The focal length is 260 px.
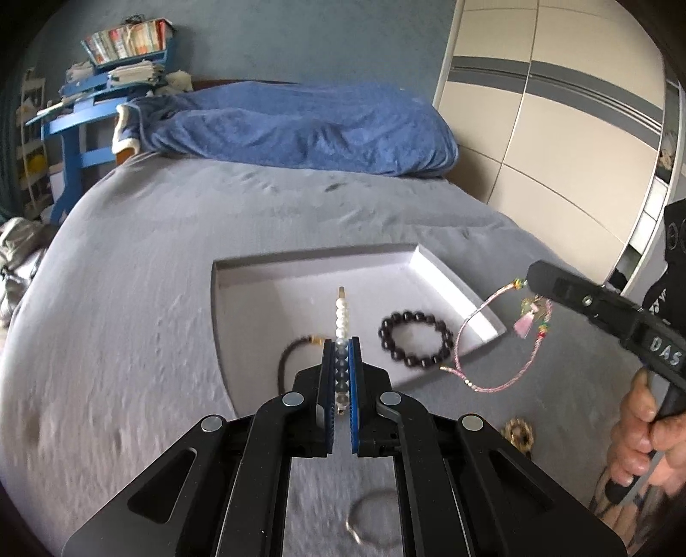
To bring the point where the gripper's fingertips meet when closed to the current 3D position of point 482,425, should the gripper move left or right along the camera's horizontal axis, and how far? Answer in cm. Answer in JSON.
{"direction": "right", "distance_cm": 4.0}

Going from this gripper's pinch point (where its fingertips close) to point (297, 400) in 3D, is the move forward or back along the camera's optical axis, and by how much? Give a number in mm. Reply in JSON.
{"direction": "back", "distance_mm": 53}

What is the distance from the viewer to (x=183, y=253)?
0.323 m

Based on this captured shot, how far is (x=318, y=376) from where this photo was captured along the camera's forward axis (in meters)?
0.093

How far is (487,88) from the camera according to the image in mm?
1205

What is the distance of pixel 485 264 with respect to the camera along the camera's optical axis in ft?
1.561

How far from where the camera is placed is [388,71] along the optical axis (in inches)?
56.08

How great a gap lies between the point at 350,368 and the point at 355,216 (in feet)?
1.524

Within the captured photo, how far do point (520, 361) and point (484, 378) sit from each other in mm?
77

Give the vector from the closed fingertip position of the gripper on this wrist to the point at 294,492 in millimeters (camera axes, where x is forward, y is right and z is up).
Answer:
(6, -33, -108)

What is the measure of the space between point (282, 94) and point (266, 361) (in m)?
1.132

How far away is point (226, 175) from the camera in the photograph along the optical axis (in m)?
0.623

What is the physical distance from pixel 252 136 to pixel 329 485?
97.2 centimetres

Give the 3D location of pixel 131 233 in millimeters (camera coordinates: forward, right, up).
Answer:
(331, -354, 84)

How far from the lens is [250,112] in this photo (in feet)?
2.631

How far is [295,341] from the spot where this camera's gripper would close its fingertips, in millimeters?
122

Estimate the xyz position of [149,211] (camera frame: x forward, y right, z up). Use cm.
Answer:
(40.1, -37.7, 14.1)

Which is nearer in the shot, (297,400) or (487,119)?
(297,400)

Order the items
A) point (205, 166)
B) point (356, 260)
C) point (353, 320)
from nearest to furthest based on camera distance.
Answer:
point (353, 320) < point (356, 260) < point (205, 166)

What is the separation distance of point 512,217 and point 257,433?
65.15 inches

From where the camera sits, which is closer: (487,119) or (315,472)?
(315,472)

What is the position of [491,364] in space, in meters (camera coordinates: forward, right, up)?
(0.264, 0.174, -0.095)

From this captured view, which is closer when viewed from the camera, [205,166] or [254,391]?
[254,391]

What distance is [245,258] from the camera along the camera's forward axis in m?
0.281

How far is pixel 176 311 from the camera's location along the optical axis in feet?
0.792

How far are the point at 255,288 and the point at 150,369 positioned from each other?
15.0cm

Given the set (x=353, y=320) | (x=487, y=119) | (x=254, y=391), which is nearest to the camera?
(x=254, y=391)
